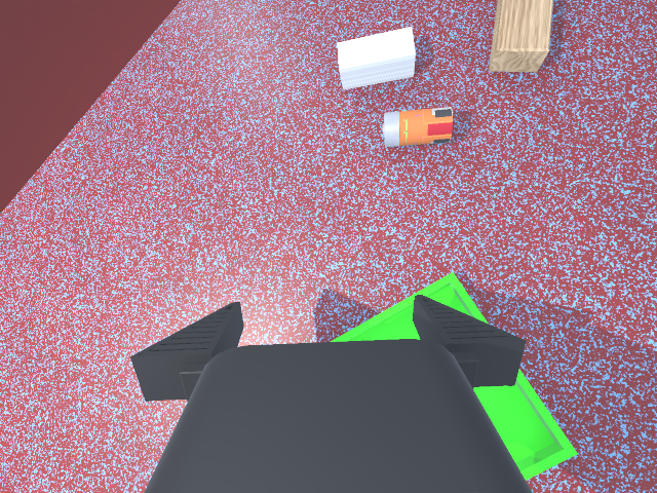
State the distance between the gripper fingertips and the block at (377,59).
=> about 21 cm
Operator question: how far should I jog the arm left/right and up/down to center on the block at (520,35)?
=> 15 cm to the right, 17 cm up
To get the tool pointing straight at the battery at (418,126), which way do I go and by how much?
=> 7 cm to the right, 10 cm up
Quick one: lateral offset from the jaws to the spot at (645,100)?
=> 23 cm to the right
Whether the spot at (258,185) is to the gripper's right. (Y/N)
=> N
Based on the hand-eye camera, up or down to aim at the spot at (645,100)?
=> up
Estimate the sideways and vertical offset of the spot at (105,227) from the gripper's line of sight.
=> 21 cm to the left, 1 cm up
Up-down offset from the TCP line to the spot at (258,185), per the wrist camera?
=> 5 cm up
